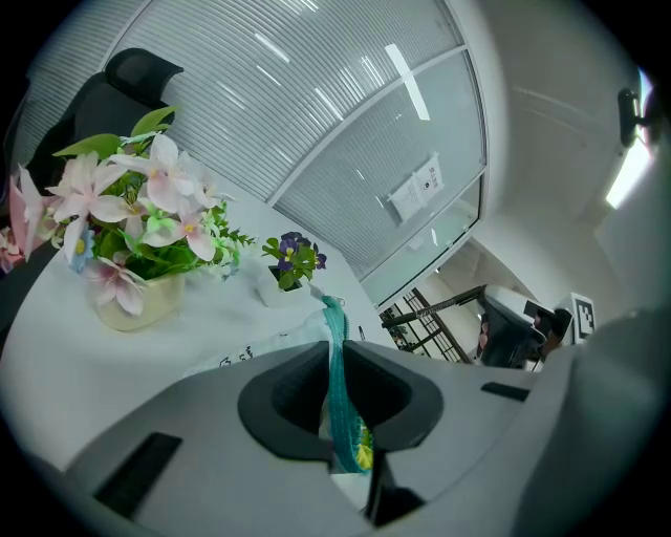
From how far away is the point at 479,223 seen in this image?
5.659 ft

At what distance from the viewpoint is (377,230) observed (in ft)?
3.756

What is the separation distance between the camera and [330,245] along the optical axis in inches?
41.51

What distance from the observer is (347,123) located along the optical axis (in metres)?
0.574

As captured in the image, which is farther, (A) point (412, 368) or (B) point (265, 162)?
(B) point (265, 162)

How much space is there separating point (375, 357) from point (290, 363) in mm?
47

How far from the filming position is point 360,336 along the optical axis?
504 millimetres

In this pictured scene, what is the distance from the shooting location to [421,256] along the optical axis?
188.1 cm

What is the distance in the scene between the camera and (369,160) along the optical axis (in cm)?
75.8

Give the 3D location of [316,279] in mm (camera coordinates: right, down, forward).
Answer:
(-64, 50, 561)

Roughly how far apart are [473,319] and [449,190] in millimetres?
4841

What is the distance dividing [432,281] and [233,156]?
18.675ft

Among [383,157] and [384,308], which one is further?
[384,308]

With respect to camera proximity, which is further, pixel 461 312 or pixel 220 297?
pixel 461 312

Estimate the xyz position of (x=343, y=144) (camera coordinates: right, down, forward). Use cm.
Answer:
(4.6, -59.1, 66.0)

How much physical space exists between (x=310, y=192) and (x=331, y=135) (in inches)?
11.59

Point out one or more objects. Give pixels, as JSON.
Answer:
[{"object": "teal strip", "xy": [339, 388]}]

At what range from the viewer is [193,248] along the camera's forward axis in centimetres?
9.3
